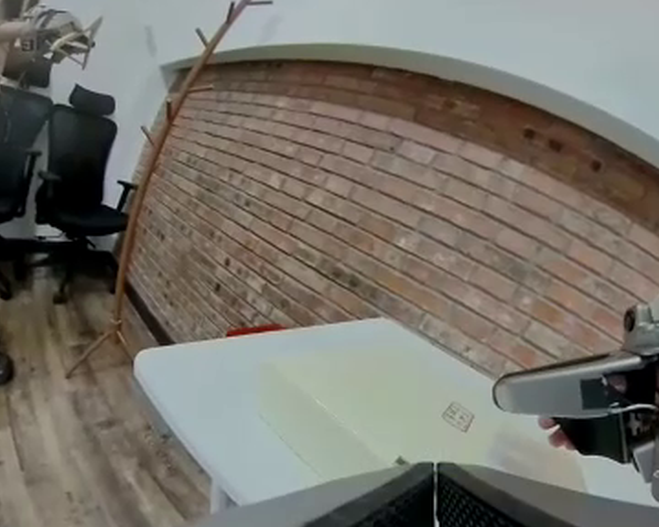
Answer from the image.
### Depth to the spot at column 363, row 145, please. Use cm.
Close to 87.4 centimetres.

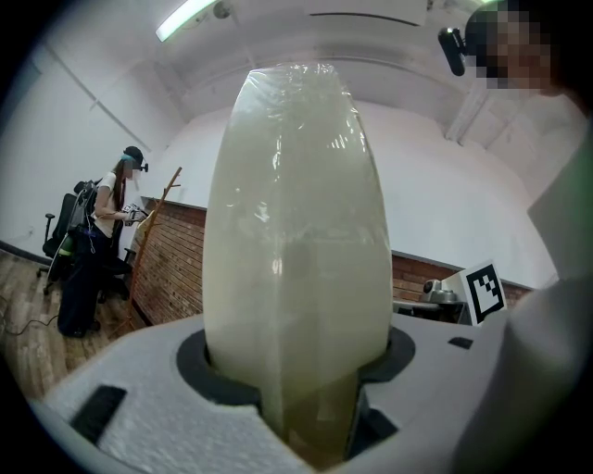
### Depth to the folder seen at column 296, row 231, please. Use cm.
Close to 6.5 centimetres.

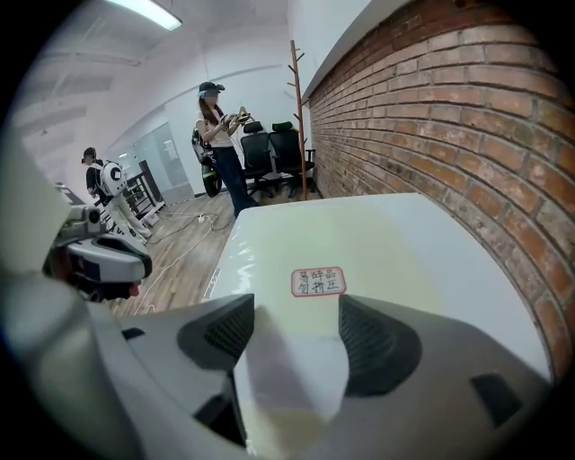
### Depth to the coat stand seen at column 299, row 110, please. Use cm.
Close to 88.7 centimetres.

